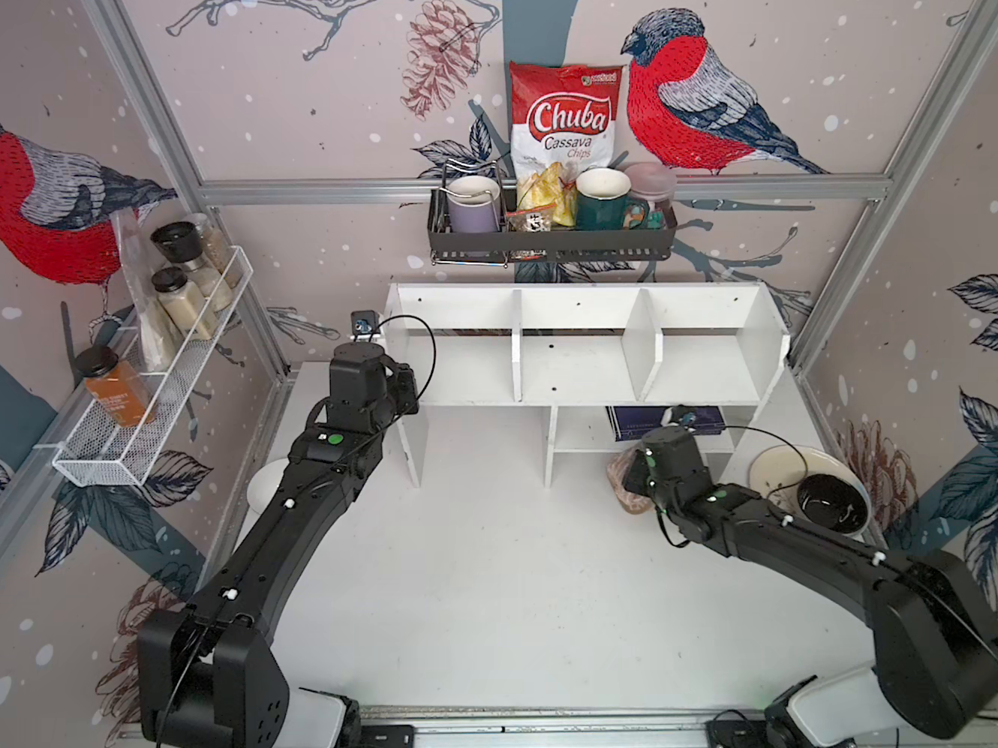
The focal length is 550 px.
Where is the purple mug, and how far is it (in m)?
(473, 206), 0.819 m
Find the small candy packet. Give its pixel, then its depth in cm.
(538, 219), 85.9 cm
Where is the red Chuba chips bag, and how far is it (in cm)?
(563, 115), 79.6 cm
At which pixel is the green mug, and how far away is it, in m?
(602, 196), 0.809 m
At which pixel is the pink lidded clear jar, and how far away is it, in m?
(654, 183), 0.863 m
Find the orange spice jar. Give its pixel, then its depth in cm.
(116, 383), 66.4 cm
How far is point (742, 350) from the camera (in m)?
0.901
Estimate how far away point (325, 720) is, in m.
0.613
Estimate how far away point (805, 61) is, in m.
0.843
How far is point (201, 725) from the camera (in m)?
0.423
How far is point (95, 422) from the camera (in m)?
0.685
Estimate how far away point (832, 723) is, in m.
0.592
